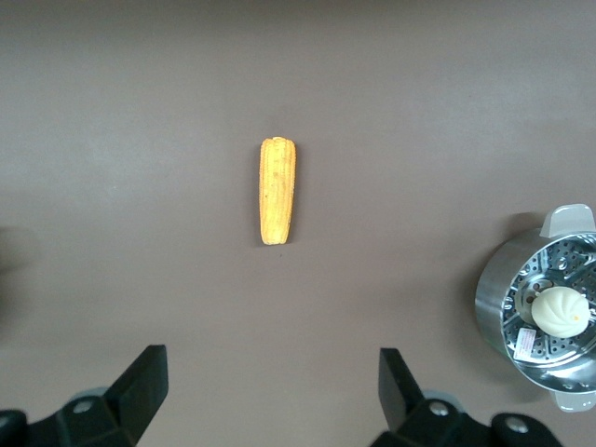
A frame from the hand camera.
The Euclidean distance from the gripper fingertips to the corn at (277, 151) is 0.380 meters.
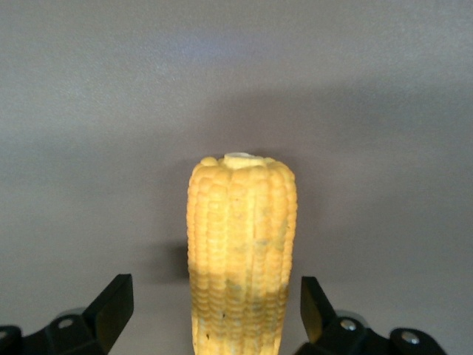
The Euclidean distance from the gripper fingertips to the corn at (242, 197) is 0.073 meters.
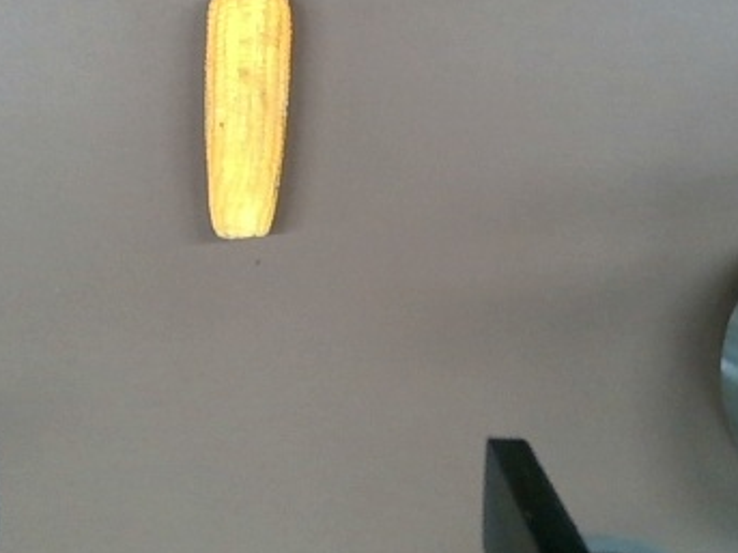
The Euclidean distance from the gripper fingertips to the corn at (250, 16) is 0.358 meters.
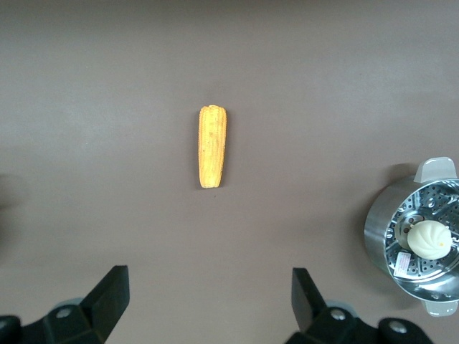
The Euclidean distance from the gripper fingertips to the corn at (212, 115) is 0.381 meters.
